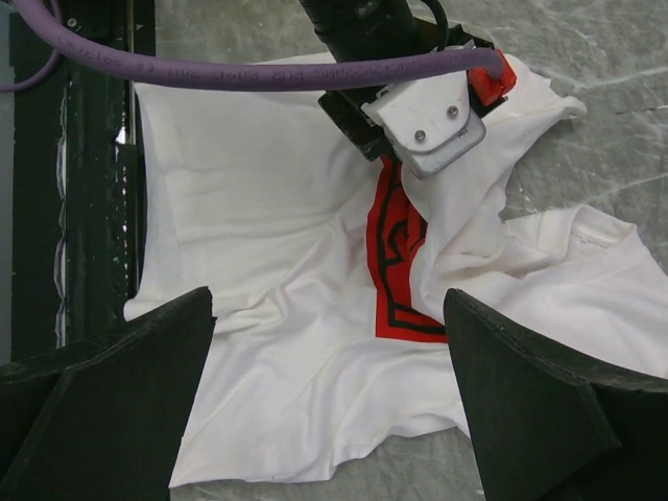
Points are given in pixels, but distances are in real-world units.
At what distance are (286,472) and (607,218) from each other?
36.9cm

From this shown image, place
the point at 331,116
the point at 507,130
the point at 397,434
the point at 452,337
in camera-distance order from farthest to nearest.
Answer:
the point at 397,434 > the point at 507,130 > the point at 331,116 > the point at 452,337

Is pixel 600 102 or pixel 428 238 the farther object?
pixel 600 102

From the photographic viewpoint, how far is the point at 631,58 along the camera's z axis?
1.383 ft

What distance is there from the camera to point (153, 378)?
0.10 meters

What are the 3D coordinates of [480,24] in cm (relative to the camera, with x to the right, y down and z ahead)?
(14.8, -23.9, 43.4)

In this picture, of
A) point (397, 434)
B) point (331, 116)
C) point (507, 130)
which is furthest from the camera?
point (397, 434)

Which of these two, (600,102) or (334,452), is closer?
(334,452)

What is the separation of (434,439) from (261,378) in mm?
166

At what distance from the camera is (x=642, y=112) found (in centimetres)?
41.1

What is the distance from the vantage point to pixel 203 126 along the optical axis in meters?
0.42

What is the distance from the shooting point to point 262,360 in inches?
14.97

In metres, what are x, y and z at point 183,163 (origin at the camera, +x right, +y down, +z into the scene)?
(-0.162, -0.087, 0.416)

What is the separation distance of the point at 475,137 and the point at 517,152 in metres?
0.18

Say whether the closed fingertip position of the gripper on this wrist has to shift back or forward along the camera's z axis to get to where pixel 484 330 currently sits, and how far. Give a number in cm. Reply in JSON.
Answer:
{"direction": "back", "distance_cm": 4.0}

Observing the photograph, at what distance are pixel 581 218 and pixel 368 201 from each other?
20.2 centimetres

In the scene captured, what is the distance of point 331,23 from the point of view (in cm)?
22.8

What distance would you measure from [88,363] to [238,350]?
1.007 ft

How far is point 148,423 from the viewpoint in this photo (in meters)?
0.10

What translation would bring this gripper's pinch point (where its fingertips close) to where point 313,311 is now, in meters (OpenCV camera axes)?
(-0.021, 0.040, 0.232)

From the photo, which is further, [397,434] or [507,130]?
[397,434]

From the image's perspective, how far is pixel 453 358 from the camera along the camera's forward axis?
13.9 centimetres

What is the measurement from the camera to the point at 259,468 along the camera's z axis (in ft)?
1.11

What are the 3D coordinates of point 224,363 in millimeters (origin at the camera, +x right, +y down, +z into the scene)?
(-108, 106, 378)

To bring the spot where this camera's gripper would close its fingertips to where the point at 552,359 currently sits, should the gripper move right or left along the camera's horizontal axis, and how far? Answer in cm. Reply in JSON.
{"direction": "right", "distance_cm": 4.8}

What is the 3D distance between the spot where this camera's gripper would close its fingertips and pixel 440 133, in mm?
110

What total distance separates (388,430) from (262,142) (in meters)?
0.30
